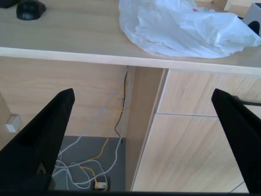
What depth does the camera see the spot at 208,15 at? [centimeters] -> approx. 26.2 cm
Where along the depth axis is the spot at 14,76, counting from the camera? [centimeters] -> approx. 86.9 cm
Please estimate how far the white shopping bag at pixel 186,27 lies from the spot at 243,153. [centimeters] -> approx. 22.6 cm
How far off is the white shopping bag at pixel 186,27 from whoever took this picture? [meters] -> approx. 0.272 m
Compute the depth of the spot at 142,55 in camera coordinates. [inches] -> approx. 12.8 in
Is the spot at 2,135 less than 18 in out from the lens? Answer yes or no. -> no
